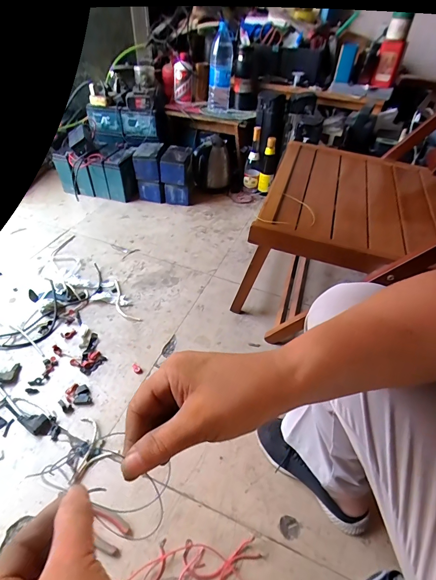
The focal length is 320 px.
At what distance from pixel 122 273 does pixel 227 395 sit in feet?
2.956

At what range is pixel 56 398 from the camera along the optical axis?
28.98 inches

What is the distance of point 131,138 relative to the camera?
4.526 feet

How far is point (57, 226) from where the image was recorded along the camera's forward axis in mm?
1190

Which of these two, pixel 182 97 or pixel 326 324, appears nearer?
pixel 326 324

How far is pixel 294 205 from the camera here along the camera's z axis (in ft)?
2.424

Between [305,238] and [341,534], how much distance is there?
552 millimetres

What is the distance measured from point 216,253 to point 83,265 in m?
0.447

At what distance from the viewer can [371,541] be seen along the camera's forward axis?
1.861ft

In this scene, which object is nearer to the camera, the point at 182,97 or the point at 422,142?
the point at 422,142

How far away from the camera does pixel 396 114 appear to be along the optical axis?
137.5 cm

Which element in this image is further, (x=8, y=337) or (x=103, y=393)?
(x=8, y=337)

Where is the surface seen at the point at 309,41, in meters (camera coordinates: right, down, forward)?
(0.337, -0.916, 1.176)

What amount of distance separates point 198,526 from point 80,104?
5.457ft

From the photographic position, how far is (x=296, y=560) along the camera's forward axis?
0.551 m

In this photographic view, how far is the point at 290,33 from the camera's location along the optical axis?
3.814ft

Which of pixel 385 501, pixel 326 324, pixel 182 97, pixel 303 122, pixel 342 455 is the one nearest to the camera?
pixel 326 324

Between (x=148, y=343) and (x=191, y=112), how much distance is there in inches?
39.74

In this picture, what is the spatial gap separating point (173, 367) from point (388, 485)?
0.980ft

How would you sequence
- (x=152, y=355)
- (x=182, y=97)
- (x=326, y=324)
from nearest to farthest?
(x=326, y=324)
(x=152, y=355)
(x=182, y=97)

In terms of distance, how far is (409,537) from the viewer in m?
0.337

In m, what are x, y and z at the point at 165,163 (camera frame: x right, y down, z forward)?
(-0.198, -0.473, 1.194)

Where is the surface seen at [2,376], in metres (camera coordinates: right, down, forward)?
(-0.510, 0.205, 0.755)
